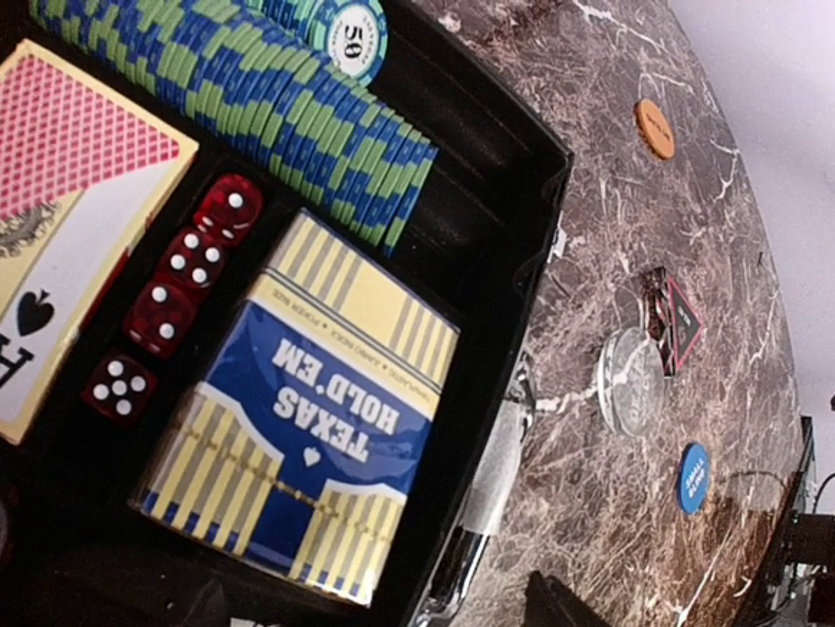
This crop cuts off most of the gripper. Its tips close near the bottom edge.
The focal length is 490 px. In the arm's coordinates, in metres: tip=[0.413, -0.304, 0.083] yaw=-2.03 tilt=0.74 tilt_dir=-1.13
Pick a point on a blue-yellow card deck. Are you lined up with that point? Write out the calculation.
Blue-yellow card deck: at (285, 466)
Spot straight below the gripper: (321, 574)
Offset right in the picture ≈ -0.008 m
Offset up in the picture ≈ 0.028 m
Picture right, in the arm's axes = (cos(yaw), sin(yaw)) = (cos(-2.03), sin(-2.03)) = (-0.443, -0.896)
Picture up, in the arm's axes = (-sin(yaw), cos(yaw)) = (0.896, -0.443)
Move = offset right × picture right + offset up × picture up = -0.008 × (-0.443, -0.896) + 0.028 × (0.896, -0.443) = (0.029, -0.005) m
Goal = tip + move = (0.413, -0.304) + (0.029, -0.005) = (0.442, -0.309) m
Length of the move = √(0.029² + (-0.005)²) = 0.029 m
Lined up (within 0.02 m)? 0.029 ≥ 0.02, so no
